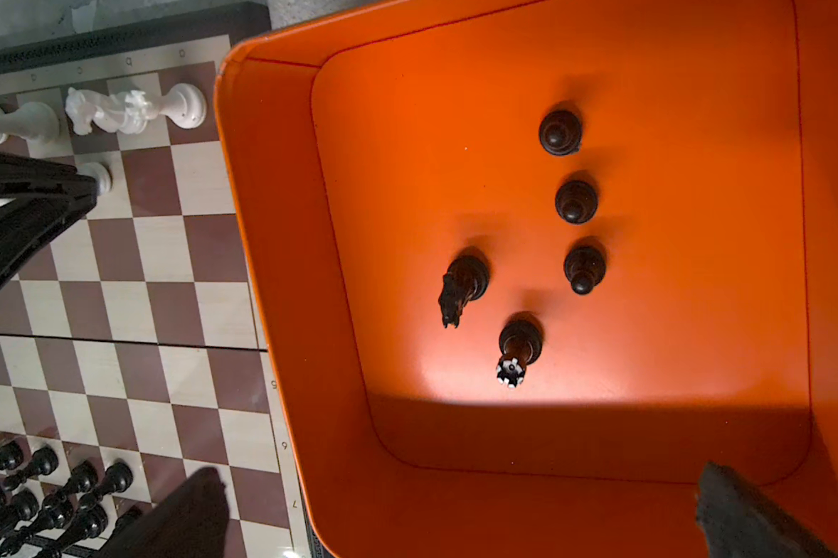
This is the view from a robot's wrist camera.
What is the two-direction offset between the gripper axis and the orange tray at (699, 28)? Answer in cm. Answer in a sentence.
The in-plane displacement from the gripper axis to the orange tray at (699, 28) amounts to 8.2 centimeters right and 6.9 centimeters up.
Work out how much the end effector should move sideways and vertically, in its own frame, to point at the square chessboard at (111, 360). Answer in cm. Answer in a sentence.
To line the gripper up with the square chessboard at (111, 360) in its own frame, it should move 18.7 centimeters left and 9.3 centimeters down.
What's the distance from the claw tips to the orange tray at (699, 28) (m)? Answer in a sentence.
Right now, the orange tray at (699, 28) is 0.152 meters from the gripper tips.
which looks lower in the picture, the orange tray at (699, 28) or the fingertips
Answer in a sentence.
The fingertips are lower in the picture.
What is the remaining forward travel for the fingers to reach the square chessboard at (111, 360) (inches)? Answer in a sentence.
The along-axis distance from the fingertips to the square chessboard at (111, 360) works out to 5.5 inches.
